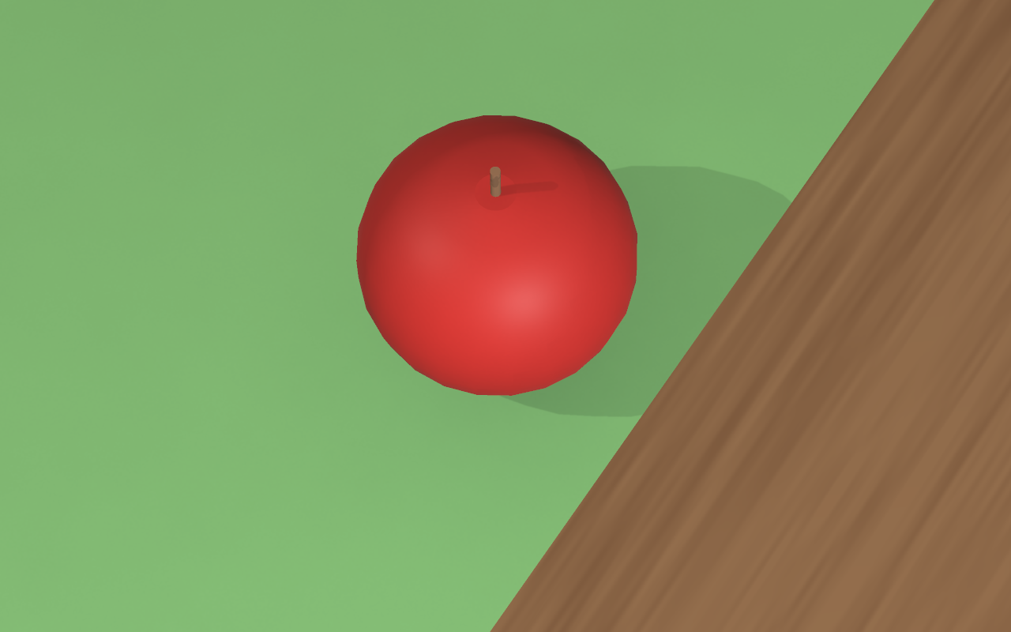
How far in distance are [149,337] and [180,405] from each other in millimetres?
21

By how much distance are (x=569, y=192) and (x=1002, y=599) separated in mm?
309

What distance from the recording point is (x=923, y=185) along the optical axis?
1.357 feet

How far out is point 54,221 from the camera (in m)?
0.749

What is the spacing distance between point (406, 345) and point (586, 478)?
0.060 metres

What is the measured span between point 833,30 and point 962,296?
0.376 metres

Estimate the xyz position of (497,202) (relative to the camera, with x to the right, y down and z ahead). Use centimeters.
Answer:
(-0.2, -2.7, 67.7)

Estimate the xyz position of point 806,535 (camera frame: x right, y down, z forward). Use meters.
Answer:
(0.041, 0.030, 0.389)

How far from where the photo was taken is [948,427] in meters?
0.396

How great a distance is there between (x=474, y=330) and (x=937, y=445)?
0.291m

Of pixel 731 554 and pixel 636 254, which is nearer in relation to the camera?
pixel 731 554

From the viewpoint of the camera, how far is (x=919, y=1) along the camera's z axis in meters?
0.777

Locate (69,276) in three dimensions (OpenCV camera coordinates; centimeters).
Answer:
(-11.3, -1.0, 74.1)

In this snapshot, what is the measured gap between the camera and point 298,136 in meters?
0.759

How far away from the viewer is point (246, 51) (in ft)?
2.531

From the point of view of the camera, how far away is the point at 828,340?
403 mm

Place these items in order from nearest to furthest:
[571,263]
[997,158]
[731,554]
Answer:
[731,554], [997,158], [571,263]

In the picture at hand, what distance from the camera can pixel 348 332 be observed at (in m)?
0.733

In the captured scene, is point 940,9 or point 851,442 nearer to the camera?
point 851,442

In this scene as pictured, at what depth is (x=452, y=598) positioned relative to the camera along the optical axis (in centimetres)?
70.1

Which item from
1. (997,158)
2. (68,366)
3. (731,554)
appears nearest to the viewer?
(731,554)

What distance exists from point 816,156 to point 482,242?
0.400ft

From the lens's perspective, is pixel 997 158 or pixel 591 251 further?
pixel 591 251
